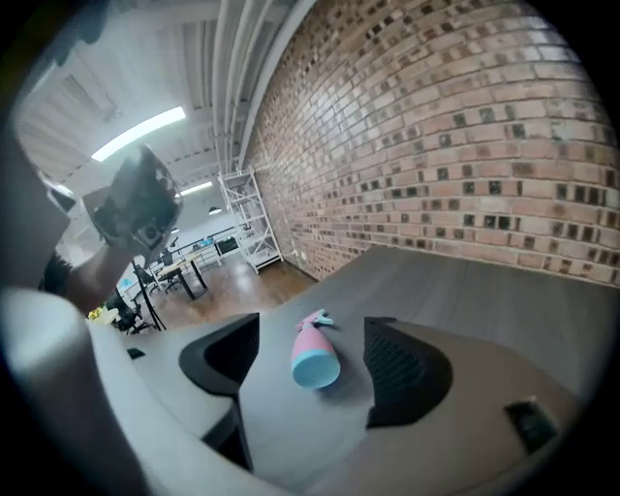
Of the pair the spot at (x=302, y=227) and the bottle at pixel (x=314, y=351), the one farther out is the spot at (x=302, y=227).
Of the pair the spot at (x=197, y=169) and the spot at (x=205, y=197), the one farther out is the spot at (x=205, y=197).
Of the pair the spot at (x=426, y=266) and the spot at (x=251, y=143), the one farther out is the spot at (x=251, y=143).
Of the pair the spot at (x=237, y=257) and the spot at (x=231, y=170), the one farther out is the spot at (x=237, y=257).
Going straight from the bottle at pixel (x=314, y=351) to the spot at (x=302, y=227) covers one hundred forty-nine centimetres.
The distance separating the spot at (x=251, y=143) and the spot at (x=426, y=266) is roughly two hundred eighty-one centimetres.
